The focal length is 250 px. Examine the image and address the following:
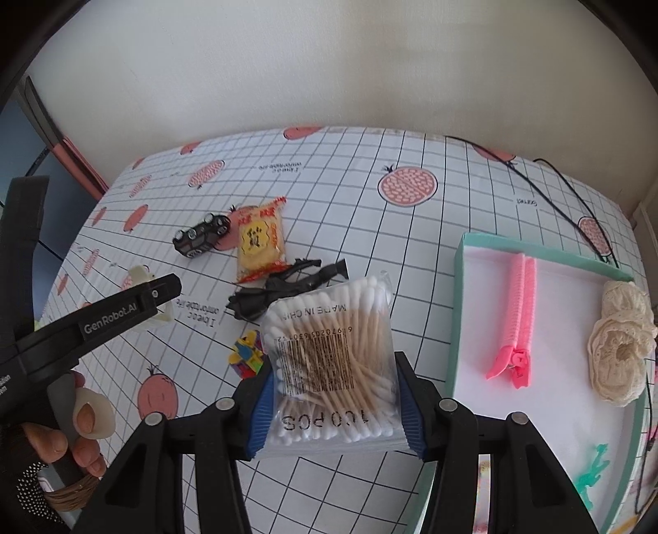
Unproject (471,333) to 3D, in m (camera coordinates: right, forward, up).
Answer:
(0.106, 0.173, -0.034)

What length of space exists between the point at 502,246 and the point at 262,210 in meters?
0.230

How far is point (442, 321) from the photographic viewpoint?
187 mm

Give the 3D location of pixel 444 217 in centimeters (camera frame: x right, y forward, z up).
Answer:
(11.1, 22.9, 7.2)

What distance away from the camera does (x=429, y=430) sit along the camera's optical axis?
0.213 ft

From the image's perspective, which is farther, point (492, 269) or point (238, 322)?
point (238, 322)

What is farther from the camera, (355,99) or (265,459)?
(355,99)

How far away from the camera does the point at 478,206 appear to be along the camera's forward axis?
0.227m

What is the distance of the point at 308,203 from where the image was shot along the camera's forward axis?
269mm

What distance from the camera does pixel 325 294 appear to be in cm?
11.4

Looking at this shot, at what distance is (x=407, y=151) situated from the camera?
11.13 inches

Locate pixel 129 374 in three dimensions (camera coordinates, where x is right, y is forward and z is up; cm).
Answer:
(-24.6, 21.8, -10.3)

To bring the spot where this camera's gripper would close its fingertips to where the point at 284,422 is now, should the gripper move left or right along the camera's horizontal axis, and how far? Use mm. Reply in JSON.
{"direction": "left", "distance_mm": 22}

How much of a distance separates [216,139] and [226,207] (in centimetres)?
25.8

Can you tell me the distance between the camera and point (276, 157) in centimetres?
32.9

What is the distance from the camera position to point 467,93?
0.255m

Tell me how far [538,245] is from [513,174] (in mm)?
147

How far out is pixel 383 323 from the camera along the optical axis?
0.108 metres

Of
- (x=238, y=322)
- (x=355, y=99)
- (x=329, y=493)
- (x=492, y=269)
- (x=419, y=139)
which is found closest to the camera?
(x=329, y=493)

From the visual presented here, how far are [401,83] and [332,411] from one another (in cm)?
43.3

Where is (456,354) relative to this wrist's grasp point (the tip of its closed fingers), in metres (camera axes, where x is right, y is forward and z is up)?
(0.080, 0.020, -0.006)

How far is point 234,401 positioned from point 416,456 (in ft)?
0.470

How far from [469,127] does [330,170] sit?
0.833 ft

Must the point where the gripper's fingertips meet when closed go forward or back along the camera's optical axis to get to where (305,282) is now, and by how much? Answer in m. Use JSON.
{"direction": "forward", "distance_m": 0.073}

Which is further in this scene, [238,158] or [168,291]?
[238,158]

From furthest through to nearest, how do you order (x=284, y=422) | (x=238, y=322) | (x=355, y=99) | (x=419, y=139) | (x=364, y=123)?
(x=364, y=123)
(x=355, y=99)
(x=419, y=139)
(x=238, y=322)
(x=284, y=422)

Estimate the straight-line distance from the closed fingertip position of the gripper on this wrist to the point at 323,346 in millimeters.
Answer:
28
